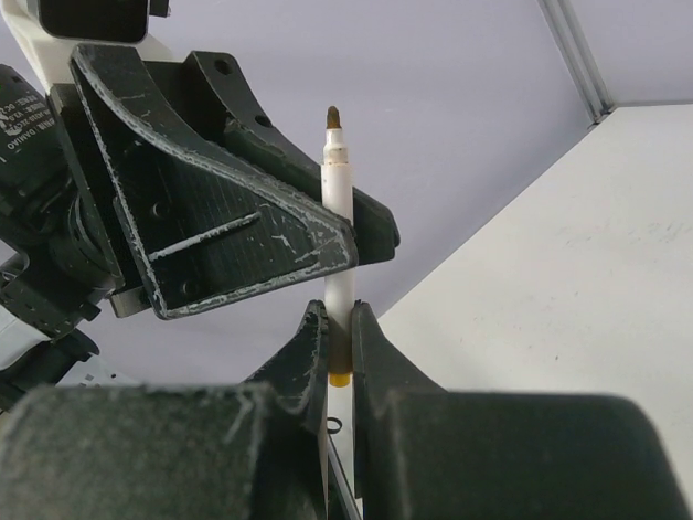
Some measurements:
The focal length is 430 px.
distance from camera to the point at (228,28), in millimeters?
601 mm

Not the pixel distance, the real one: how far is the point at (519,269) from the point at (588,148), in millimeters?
271 mm

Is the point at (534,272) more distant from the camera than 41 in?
no

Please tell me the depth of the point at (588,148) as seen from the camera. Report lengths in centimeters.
69.4 cm

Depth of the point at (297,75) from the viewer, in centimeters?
64.6 cm

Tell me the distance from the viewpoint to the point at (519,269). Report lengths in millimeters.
590 mm

